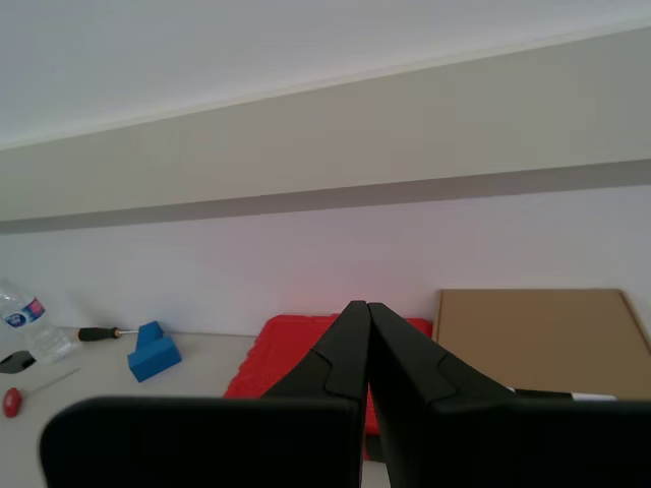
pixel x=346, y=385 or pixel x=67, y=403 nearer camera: Pixel x=346, y=385
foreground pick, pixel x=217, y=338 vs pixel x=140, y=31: Pixel x=140, y=31
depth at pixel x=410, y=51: 36.7 centimeters
